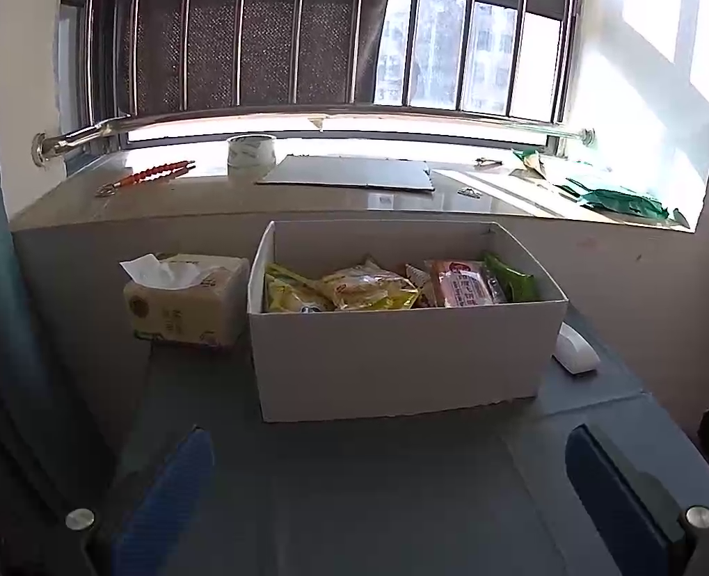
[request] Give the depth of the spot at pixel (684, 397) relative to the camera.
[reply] roughly 846 mm
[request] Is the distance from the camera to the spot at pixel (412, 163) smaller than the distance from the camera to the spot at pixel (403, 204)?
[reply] nope
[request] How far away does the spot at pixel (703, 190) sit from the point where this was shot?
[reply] roughly 581 mm
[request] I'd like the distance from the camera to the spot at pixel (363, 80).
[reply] roughly 886 mm
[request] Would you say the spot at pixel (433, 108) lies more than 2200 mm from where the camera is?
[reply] nope
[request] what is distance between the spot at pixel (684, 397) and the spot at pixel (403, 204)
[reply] roughly 921 mm
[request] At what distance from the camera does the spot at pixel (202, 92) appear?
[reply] roughly 853 mm
